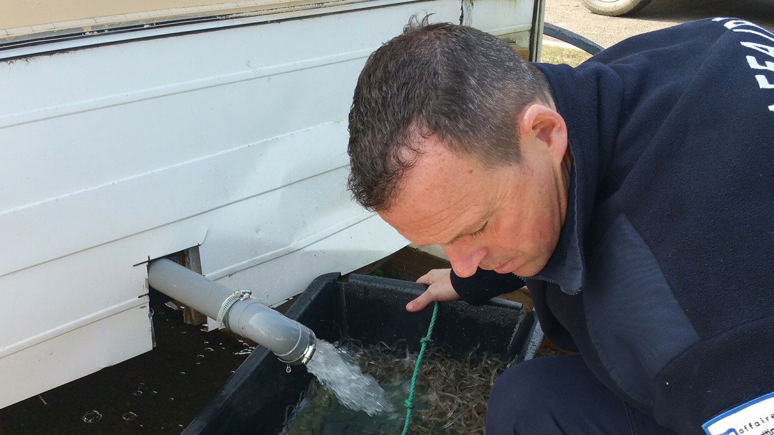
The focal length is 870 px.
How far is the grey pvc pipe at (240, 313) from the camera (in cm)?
202.7
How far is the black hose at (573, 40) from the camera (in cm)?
331.8
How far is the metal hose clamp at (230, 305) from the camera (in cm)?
204.5
